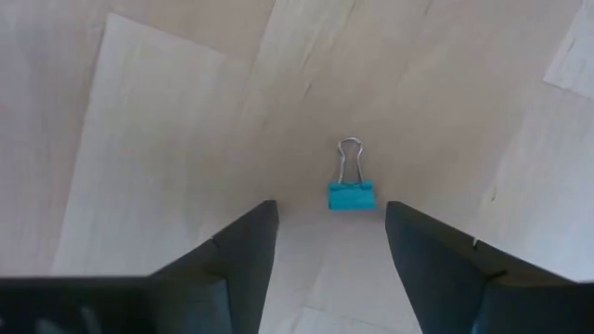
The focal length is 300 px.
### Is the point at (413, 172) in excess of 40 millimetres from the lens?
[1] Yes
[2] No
[1]

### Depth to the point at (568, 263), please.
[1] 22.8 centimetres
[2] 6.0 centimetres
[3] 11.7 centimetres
[3]

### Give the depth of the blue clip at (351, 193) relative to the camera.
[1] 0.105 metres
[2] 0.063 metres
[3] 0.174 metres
[1]

